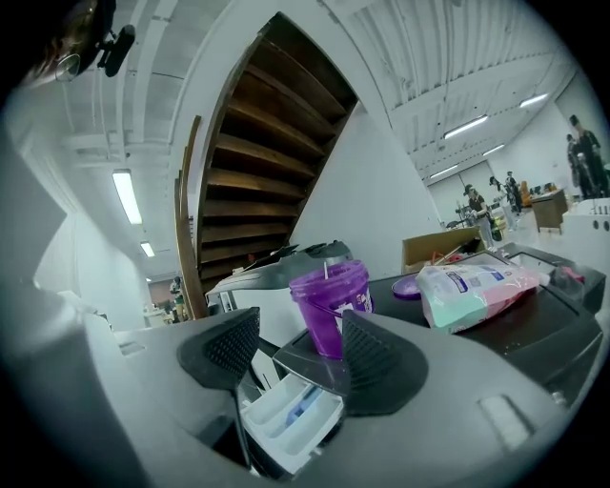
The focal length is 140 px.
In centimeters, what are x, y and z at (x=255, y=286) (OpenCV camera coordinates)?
(-19.0, 18.7, 55.5)

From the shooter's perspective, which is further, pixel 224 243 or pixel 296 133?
pixel 224 243

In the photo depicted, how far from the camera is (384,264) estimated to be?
1377mm

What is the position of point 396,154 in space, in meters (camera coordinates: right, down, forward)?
(0.958, -0.880, 1.201)

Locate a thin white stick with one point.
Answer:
[325, 271]

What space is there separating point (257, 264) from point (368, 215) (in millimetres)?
1224

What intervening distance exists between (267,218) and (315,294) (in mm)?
1574

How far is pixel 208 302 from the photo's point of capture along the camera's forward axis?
72.5cm

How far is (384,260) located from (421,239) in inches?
24.53

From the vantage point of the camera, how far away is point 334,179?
158.5cm

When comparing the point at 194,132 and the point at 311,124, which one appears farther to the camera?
the point at 311,124

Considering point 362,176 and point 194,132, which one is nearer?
point 194,132

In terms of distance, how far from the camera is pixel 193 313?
1117 mm

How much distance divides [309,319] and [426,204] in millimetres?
1592

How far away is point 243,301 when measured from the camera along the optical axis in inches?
22.38

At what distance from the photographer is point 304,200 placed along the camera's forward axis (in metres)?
1.83

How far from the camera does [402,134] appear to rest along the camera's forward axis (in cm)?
200.2

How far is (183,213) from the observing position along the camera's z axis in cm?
126.4
